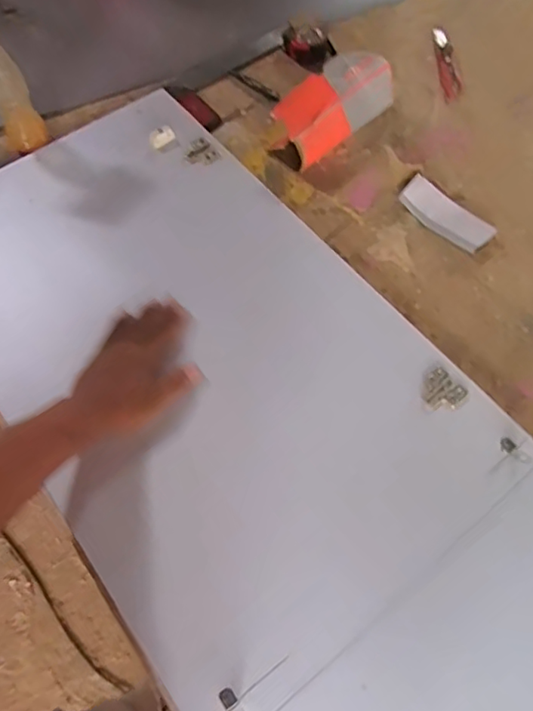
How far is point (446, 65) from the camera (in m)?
0.956
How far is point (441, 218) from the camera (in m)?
0.789
